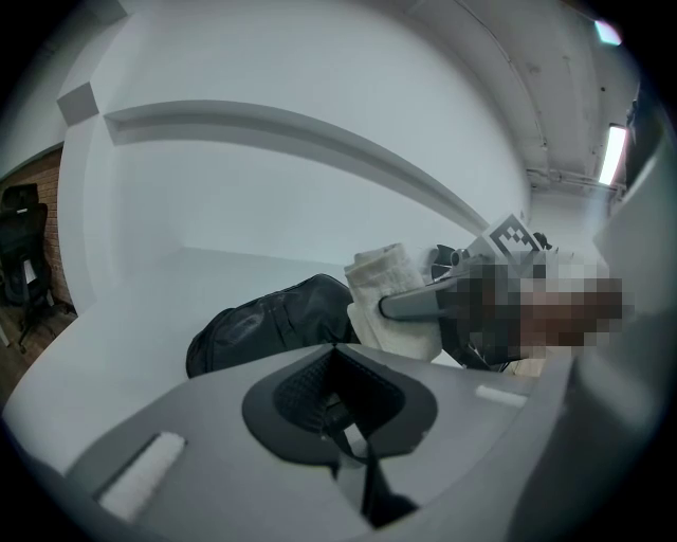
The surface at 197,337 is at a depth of 20.9 centimeters.
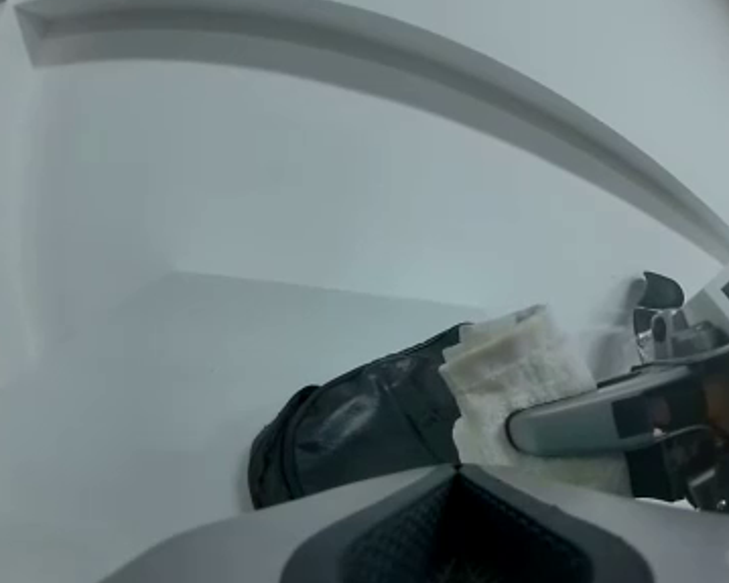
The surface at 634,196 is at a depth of 98.3 centimeters.
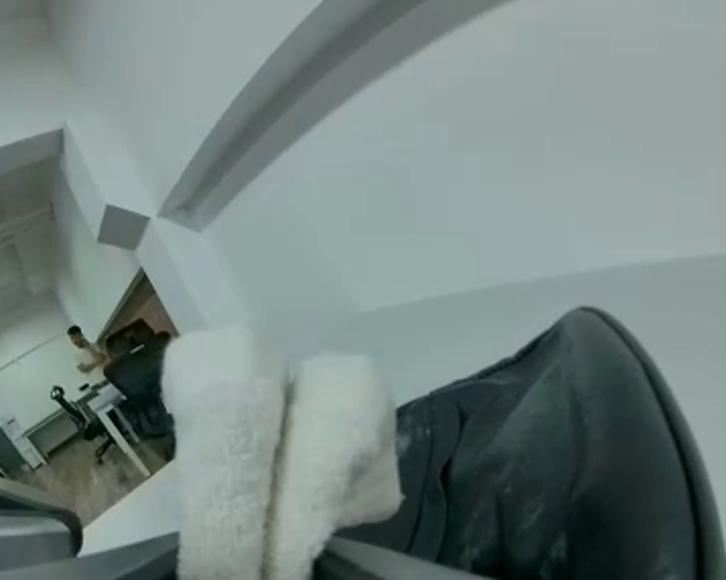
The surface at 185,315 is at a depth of 133.6 centimeters.
